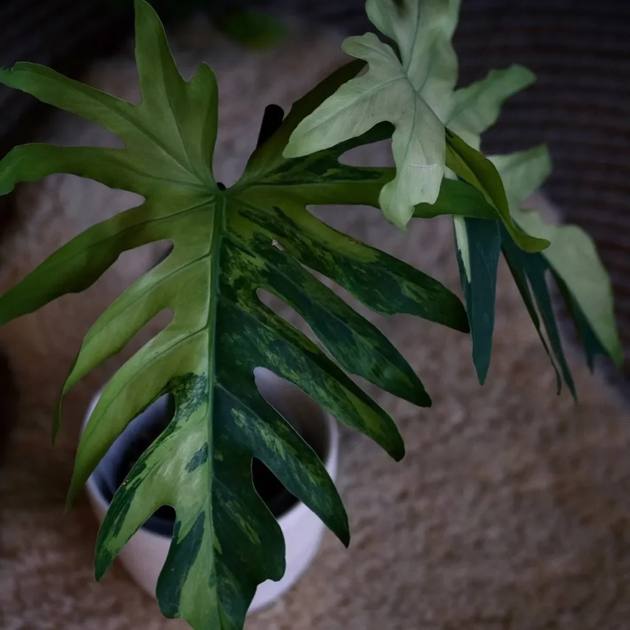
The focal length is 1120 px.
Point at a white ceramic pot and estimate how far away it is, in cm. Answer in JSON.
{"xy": [291, 521], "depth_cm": 55.5}
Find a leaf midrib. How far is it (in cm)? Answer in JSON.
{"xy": [211, 362], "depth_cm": 47.9}
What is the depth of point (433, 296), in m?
0.480
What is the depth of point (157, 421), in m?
0.612
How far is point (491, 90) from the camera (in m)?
0.557
